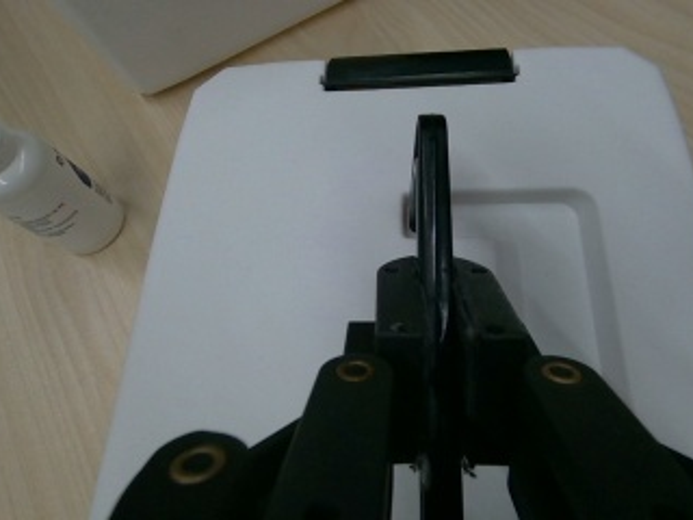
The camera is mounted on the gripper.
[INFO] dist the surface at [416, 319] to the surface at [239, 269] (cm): 10.4
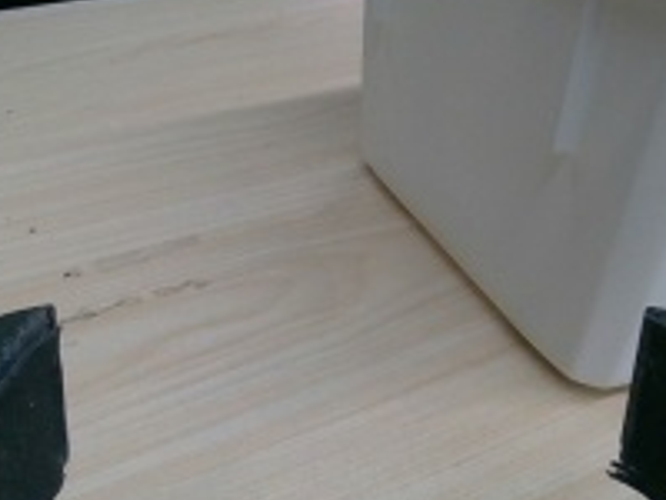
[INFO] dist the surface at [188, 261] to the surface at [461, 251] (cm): 9.7
